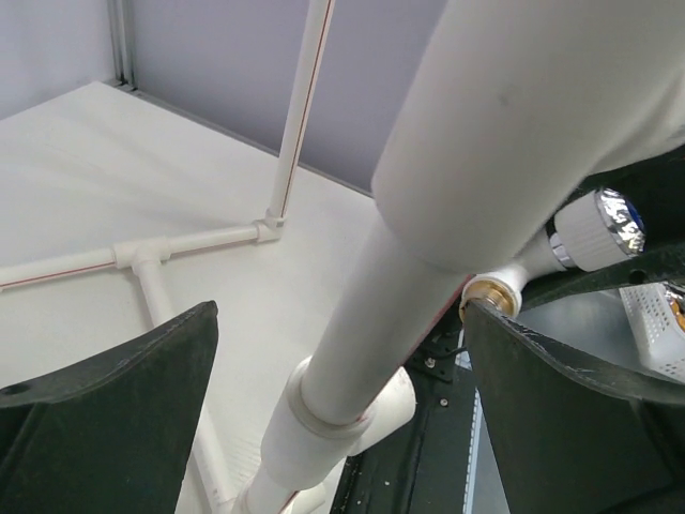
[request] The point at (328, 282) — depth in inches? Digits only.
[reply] 24.8
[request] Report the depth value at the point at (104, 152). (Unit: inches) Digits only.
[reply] 27.9
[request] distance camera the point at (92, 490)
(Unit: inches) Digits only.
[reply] 3.0
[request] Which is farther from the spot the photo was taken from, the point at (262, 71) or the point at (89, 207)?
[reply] point at (262, 71)
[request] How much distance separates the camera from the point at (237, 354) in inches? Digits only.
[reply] 20.2
